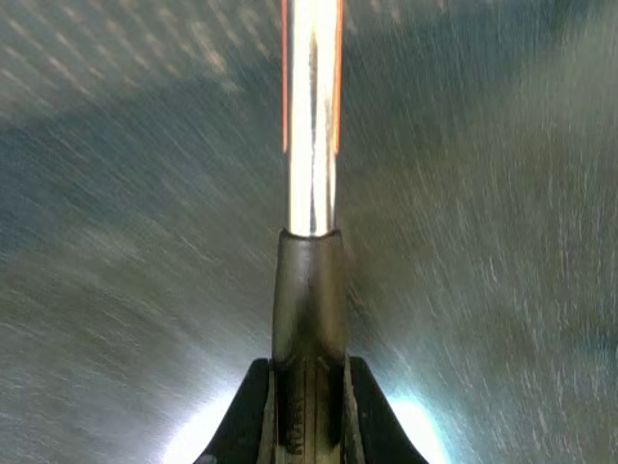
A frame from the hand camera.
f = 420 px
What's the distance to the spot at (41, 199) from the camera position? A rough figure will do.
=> 0.24 meters
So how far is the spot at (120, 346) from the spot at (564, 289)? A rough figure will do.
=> 0.23 meters
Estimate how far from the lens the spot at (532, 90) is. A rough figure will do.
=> 0.23 meters
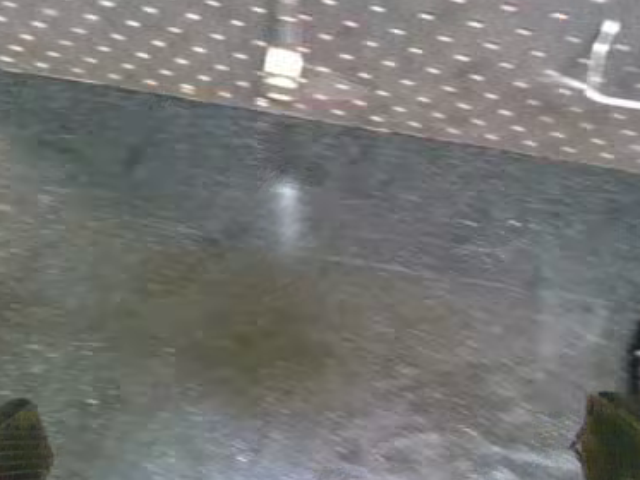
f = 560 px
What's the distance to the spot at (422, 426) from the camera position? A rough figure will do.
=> 0.32 meters
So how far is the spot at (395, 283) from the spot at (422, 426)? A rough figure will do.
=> 0.08 meters
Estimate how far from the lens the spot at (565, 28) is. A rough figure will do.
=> 0.28 meters
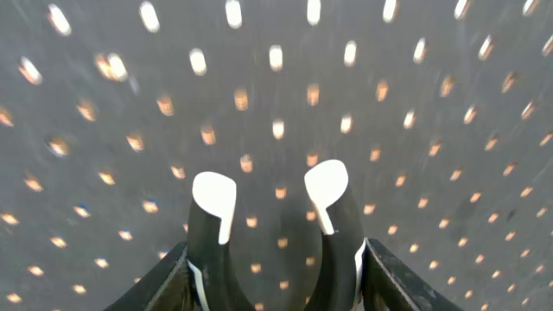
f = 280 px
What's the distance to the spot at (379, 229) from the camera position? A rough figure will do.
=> 0.13 meters
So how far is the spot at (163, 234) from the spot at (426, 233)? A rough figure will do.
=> 0.12 meters
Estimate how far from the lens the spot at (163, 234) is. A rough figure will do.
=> 0.12 meters
